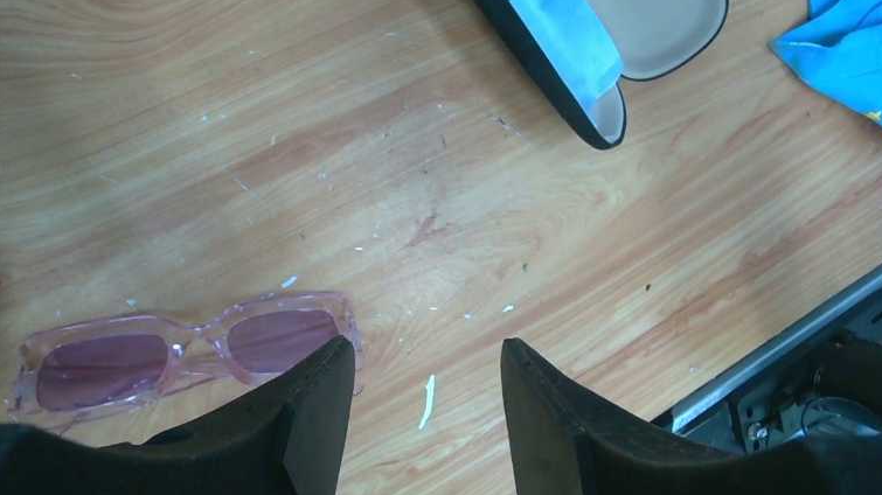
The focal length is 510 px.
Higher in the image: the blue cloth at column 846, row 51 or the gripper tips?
the blue cloth at column 846, row 51
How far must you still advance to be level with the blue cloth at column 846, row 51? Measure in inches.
roughly 9.1 in
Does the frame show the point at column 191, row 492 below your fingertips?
yes
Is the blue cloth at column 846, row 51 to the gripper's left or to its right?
right
